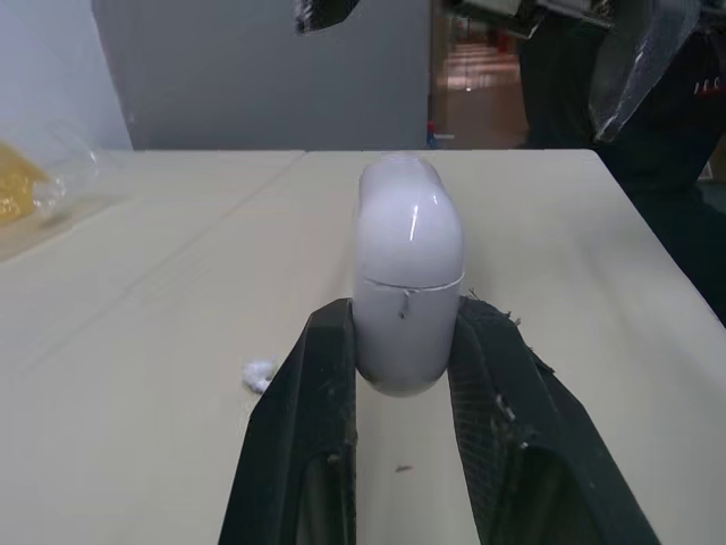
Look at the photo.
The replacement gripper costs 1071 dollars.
What is the depth value of the spot seen at (x=408, y=261), in cm? 7.6 centimeters
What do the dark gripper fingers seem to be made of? Black plastic or rubber
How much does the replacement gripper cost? 1071 dollars
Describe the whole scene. A gripper with two dark fingers holds a glossy white rounded object above a pale tabletop. A small white scrap lies on the table, and something yellow in clear plastic sits at the left edge. Behind the table are a grey panel and someone or something in dark fabric on the right.
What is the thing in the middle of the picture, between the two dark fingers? It is a smooth, glossy white object with rounded ends and a thin seam across it.
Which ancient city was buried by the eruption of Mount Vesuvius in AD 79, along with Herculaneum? Pompeii
